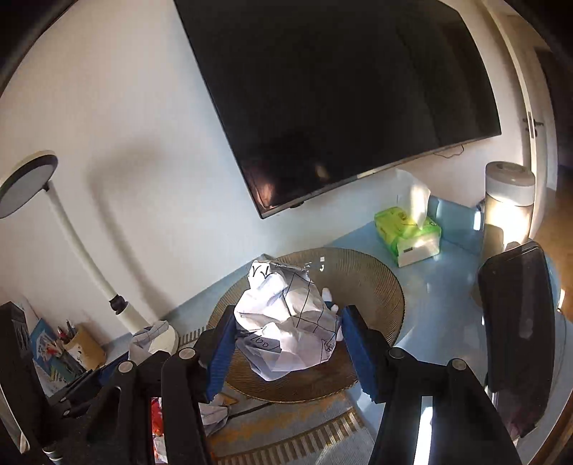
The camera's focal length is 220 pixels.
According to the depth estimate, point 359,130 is 0.33 m from the camera.
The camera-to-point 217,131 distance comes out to 0.36 m.
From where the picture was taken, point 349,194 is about 0.49 m away.
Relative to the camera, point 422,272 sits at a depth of 0.34 m.
